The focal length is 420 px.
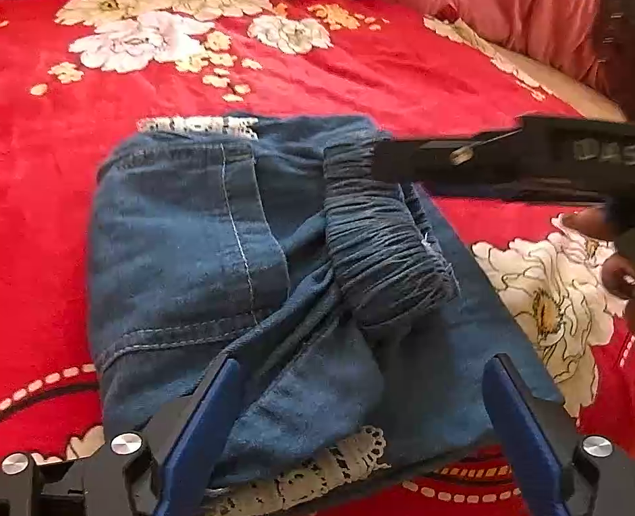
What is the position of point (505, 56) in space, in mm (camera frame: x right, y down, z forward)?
(336, -374, 643)

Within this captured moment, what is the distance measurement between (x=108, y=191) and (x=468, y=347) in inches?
7.00

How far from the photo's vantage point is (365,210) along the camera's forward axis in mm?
162

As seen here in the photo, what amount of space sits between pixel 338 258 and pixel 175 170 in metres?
0.085

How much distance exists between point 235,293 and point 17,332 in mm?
116

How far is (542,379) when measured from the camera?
6.75 inches

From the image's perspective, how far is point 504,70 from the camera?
52.2 cm

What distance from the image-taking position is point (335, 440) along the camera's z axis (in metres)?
0.118

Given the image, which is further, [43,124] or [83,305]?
[43,124]

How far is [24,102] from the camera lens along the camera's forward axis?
27.2 cm

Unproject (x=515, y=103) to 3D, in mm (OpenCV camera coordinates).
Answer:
(237, -190, 441)

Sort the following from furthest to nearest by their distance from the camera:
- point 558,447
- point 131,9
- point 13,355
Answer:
point 131,9
point 13,355
point 558,447

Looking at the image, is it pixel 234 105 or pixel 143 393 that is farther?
pixel 234 105

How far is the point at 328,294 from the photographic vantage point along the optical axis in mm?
141

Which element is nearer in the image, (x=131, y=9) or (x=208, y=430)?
(x=208, y=430)

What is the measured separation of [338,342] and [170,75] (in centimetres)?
30.3

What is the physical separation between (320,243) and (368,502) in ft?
0.340

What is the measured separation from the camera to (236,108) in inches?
11.94

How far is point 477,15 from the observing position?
64.5cm

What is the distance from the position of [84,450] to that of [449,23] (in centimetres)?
77.9

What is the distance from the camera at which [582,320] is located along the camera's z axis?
0.706 feet

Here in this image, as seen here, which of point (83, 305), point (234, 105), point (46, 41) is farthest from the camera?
point (46, 41)

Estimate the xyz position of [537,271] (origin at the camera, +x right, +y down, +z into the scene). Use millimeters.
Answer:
(134, 8, 229)
